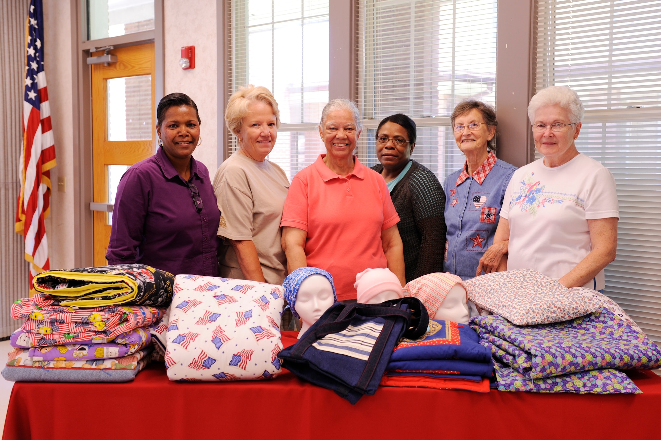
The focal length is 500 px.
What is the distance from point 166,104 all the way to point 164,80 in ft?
6.86

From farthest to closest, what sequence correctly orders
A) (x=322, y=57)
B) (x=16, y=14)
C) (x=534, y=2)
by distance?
(x=16, y=14) > (x=322, y=57) > (x=534, y=2)

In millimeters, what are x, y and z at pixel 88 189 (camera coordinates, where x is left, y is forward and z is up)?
(2126, 4348, 267)

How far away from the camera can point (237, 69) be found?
3521mm

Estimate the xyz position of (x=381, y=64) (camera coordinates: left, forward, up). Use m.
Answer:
(-0.31, 2.98, 0.93)

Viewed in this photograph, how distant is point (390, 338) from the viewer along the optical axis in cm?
121

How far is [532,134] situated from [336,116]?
3.77 ft

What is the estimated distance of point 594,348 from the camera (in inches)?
46.6

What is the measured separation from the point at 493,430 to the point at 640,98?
5.91ft

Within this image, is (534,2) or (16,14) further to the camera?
(16,14)

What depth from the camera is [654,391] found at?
1.18 m

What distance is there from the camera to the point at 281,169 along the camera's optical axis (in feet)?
7.35

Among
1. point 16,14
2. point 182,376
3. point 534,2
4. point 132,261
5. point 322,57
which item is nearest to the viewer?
point 182,376

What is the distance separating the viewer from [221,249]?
2059 millimetres

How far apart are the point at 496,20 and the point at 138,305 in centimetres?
226

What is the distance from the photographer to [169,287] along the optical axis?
54.6 inches

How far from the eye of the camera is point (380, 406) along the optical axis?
3.96 ft

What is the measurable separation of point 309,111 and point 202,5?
1.19 meters

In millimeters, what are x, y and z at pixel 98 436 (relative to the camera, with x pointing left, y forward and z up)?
(592, 1266, -552)

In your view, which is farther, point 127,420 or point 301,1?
point 301,1

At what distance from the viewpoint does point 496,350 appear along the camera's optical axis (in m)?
1.23

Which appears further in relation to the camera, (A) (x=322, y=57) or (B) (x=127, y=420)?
(A) (x=322, y=57)

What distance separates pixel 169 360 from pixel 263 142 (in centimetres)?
108
